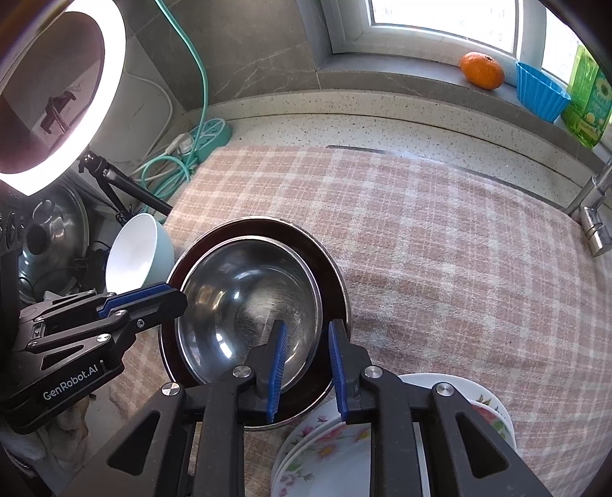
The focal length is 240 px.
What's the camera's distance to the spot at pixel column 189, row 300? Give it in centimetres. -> Approx. 16.1 centimetres.
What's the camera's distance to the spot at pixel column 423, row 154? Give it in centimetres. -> Approx. 28.5 centimetres.
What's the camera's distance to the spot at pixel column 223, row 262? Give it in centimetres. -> Approx. 16.8 centimetres.
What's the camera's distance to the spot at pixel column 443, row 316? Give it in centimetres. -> Approx. 17.3 centimetres.
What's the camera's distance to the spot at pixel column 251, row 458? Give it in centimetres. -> Approx. 16.3 centimetres.
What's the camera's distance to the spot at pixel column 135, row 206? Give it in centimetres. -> Approx. 40.2 centimetres.
